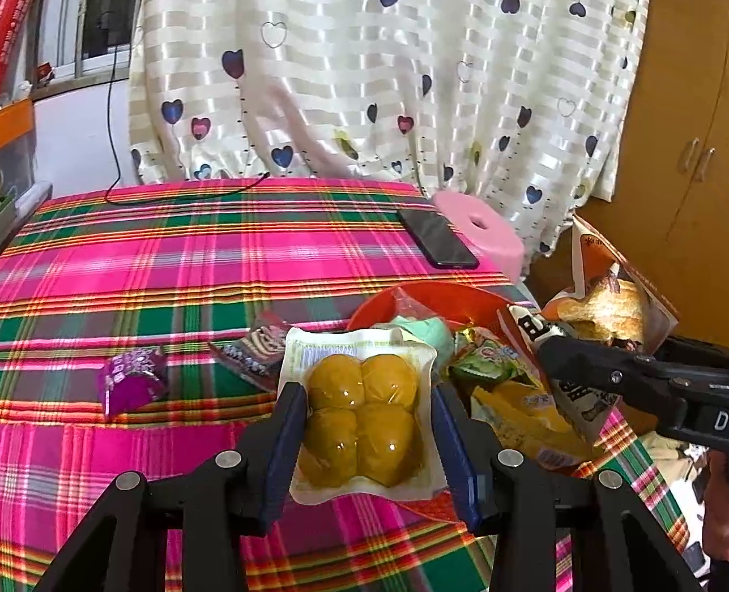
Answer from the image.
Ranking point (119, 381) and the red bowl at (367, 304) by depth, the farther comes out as the red bowl at (367, 304).
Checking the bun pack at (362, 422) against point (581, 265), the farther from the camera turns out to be point (581, 265).
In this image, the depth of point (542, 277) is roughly 42.9 in.
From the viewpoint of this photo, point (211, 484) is 2.5 in away.
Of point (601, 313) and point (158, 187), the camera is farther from point (158, 187).
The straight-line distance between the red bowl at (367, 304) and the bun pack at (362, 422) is 6.9 in.
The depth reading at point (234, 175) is 26.2 in.
